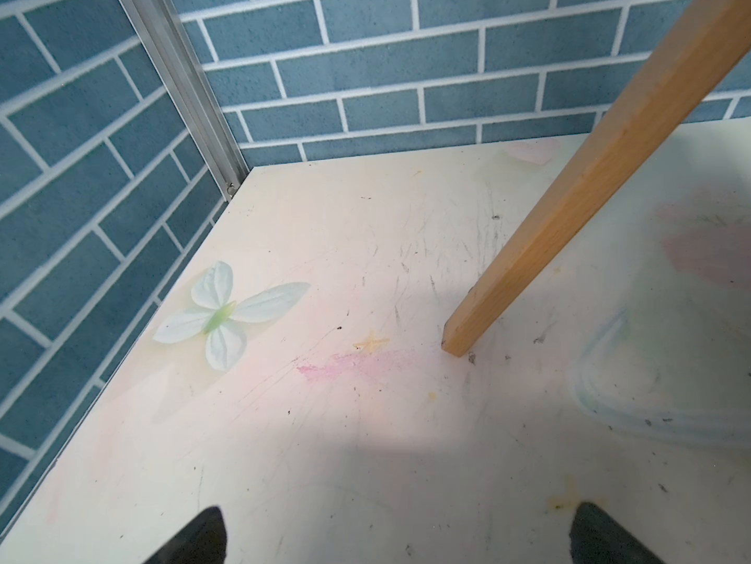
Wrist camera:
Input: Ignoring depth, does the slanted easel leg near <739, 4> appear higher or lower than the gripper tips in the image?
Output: Higher.
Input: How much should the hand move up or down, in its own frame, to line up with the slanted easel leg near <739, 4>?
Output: 110 mm up.
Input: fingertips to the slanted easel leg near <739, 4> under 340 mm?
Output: Yes.
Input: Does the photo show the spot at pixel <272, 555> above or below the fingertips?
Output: Below.
